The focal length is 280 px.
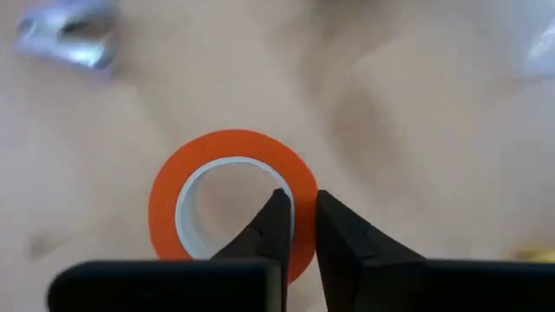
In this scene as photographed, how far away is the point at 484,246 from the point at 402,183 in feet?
0.26

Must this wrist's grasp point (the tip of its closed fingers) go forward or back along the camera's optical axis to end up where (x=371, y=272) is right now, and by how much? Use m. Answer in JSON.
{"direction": "back", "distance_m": 0.055}

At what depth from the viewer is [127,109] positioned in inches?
6.88

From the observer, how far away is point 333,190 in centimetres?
19.2

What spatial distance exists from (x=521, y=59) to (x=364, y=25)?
133mm

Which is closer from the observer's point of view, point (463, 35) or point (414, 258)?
point (414, 258)

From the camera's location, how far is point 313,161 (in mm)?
191

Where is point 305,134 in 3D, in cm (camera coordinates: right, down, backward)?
(2.0, -1.4, -19.2)

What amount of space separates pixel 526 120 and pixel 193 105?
10.00 inches

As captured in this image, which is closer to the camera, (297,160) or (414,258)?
(414,258)

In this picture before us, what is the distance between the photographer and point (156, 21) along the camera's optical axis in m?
0.18

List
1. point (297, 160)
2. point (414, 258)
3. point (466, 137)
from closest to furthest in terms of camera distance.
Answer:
point (414, 258) < point (297, 160) < point (466, 137)

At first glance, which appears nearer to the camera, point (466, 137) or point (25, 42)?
point (25, 42)

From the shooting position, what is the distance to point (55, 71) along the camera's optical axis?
6.67 inches

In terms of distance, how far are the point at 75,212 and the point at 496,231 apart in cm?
28.9

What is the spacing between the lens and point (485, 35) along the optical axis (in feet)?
0.72

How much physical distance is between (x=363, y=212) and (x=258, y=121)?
3.76 inches

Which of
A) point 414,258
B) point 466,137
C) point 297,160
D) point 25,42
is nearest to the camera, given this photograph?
point 414,258

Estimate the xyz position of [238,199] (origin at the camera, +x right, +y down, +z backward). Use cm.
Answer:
(-2.4, 2.9, -18.2)

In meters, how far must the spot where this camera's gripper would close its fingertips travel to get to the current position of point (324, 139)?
0.09

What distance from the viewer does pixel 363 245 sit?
0.211 feet

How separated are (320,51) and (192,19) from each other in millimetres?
88

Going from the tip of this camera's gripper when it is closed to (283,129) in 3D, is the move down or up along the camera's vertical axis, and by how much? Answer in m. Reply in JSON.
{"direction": "up", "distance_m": 0.036}

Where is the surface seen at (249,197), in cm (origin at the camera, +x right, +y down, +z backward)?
(-1.8, 2.7, -18.3)

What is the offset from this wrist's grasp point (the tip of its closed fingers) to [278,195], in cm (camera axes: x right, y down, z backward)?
(-1.0, -0.5, 1.2)

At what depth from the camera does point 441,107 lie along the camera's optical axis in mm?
209

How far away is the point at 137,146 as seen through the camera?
6.86 inches
